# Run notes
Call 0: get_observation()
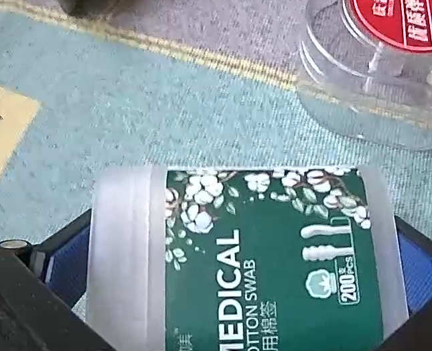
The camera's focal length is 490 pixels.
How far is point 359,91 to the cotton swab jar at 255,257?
Approx. 7.5 cm.

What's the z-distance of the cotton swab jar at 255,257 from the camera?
Approx. 11.6 cm.

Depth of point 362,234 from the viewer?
Approx. 11.8 cm.

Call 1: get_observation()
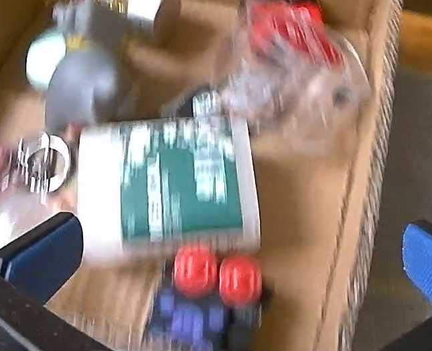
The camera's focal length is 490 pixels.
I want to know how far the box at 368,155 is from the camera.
Approx. 22.3 cm.

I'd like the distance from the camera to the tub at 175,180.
Approx. 23.0 cm.

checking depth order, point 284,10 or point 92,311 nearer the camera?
Point 92,311.

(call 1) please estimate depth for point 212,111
Approx. 28.4 cm.

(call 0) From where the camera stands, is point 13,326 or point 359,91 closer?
Point 13,326.

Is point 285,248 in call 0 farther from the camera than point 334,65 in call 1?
No.

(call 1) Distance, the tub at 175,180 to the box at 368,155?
Approx. 9.0 cm.

